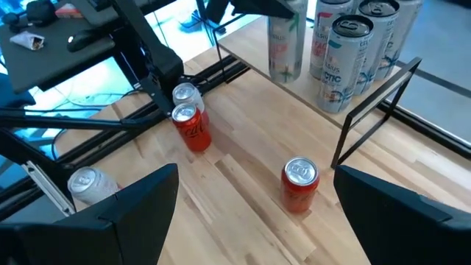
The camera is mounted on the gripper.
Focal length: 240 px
**Question:** To pick up the tall silver printed beverage can at 350,34, how wide is it across (cm)? Number only.
**Answer:** 5.2

**Question:** Before I pick it up, is the red can at 187,117 wider than 9 cm? Reply YES or NO.
**Answer:** NO

**Question:** which is deeper the red can at 187,117 or the black-topped can at 380,10
**Answer:** red can

**Question:** Length of the tall silver printed beverage can at 350,34 (cm)? Number only.
**Answer:** 15.8

